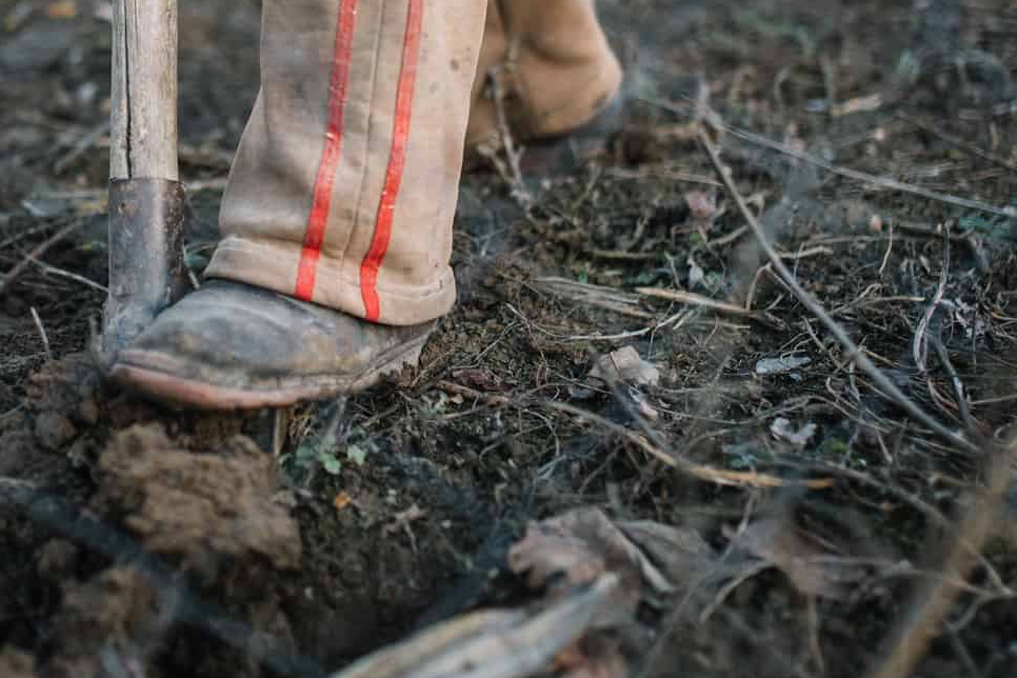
Exceeds 0.06 metres in width: the muddy boot at (260,351)?
[A] Yes [B] No
[A] Yes
